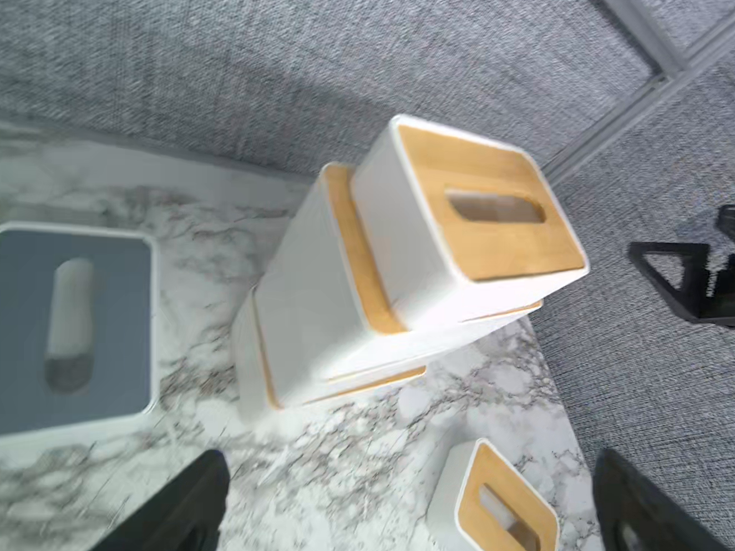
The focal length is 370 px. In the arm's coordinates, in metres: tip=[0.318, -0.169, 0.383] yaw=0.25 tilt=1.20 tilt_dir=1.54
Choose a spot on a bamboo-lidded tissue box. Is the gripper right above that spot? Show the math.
Bamboo-lidded tissue box: pixel (474, 243)
Spot straight below the gripper: (163, 530)
Error right in the image: about 0.077 m
Error up in the image: about 0.125 m
Image right, in the arm's axes = (cos(yaw), sin(yaw)) = (cos(0.25), sin(0.25)) = (0.969, 0.247)
Image up, in the arm's axes = (-sin(yaw), cos(yaw)) = (-0.247, 0.969)
Move = error right * image right + error up * image up = 0.077 * (0.969, 0.247) + 0.125 * (-0.247, 0.969) = (0.044, 0.140) m
New position = tip + move = (0.318, -0.169) + (0.044, 0.140) = (0.362, -0.029) m
Distance to move = sqrt(0.044^2 + 0.140^2) = 0.147 m
Lined up (within 0.02 m)? 0.147 >= 0.02, so no
